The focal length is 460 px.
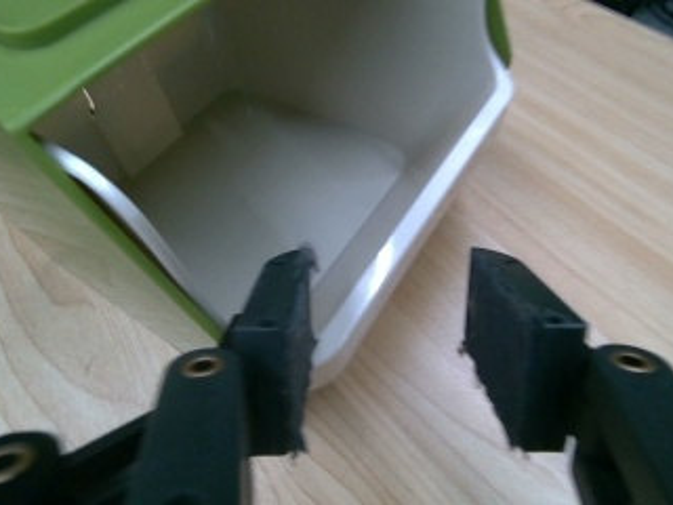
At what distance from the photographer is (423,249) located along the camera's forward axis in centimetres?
20.0

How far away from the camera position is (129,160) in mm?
230

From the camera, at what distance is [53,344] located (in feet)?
0.621

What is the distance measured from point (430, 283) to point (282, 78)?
0.133m

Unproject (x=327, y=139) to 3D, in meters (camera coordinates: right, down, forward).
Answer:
(-0.005, -0.058, 0.235)

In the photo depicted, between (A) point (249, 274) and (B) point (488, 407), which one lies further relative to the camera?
(A) point (249, 274)

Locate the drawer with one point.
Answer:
[402, 253]

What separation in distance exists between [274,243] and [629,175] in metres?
0.171

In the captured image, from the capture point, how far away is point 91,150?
21.4 centimetres

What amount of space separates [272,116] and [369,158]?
6.2 centimetres

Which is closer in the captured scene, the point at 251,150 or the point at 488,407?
the point at 488,407

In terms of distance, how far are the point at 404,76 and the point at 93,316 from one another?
0.549 feet

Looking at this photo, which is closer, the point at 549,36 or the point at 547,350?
the point at 547,350

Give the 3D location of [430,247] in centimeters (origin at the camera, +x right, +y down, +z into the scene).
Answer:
(4.1, -0.2, 20.0)

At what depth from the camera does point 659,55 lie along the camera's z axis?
0.260 metres

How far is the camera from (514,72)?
260mm

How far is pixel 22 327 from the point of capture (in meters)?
0.193

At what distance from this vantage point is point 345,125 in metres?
0.238
